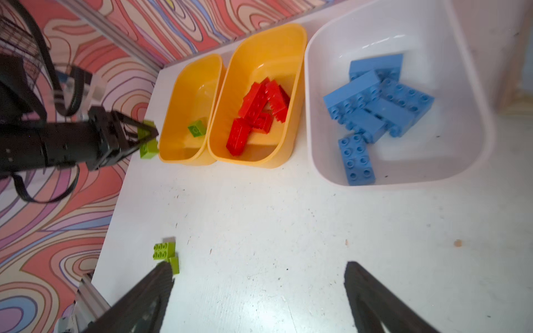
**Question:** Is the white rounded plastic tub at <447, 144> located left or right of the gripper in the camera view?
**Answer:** Right.

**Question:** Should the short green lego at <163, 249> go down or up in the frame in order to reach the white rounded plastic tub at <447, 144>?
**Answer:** Up.

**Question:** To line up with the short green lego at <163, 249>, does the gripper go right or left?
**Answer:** Left.

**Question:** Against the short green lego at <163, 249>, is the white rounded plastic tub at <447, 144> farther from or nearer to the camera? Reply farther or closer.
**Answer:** Closer.

